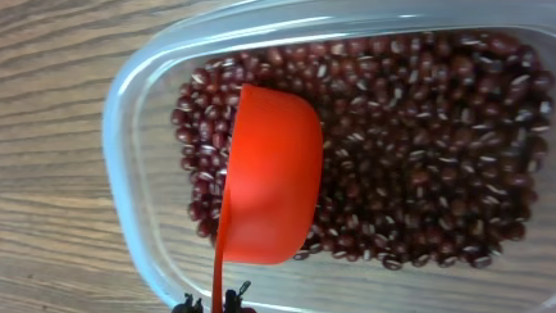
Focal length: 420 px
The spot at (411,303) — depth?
Approx. 8.8 inches

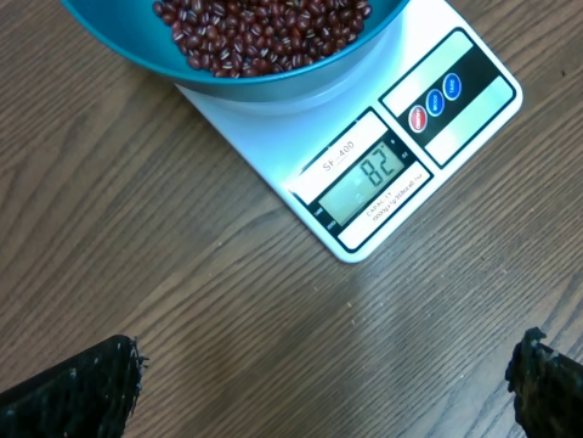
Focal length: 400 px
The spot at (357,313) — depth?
Approx. 9.3 inches

